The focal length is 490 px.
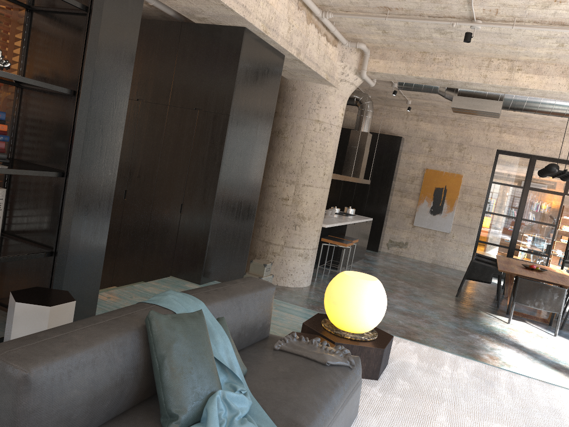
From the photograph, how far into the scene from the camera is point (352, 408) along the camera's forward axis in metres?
2.66

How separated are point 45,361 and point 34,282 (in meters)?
2.14

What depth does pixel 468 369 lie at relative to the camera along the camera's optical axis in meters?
3.99

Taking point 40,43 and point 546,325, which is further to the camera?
point 546,325

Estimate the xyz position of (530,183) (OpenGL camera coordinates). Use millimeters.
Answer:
(5966, 735, -11957)

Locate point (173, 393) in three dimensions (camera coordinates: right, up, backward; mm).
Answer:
(-388, -626, -1715)

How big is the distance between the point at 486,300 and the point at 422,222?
3.74m

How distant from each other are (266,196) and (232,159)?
245cm

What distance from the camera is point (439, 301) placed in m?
8.39

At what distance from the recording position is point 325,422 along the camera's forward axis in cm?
213

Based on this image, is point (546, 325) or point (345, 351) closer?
point (345, 351)

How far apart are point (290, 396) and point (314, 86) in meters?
5.63

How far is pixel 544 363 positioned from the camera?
6.07 metres

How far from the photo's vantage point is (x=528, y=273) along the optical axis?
8301mm

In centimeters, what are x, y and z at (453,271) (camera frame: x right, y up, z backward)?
(415, -141, -1207)

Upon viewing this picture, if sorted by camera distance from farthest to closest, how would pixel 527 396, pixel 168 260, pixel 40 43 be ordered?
pixel 168 260, pixel 527 396, pixel 40 43

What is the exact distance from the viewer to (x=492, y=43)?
5.83 meters

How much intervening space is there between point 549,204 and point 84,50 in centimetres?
1164

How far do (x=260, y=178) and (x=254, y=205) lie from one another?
33cm

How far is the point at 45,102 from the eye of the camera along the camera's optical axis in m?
3.25

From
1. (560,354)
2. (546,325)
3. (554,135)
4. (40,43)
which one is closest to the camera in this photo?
(40,43)

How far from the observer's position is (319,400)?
7.19ft

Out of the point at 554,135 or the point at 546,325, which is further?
the point at 554,135
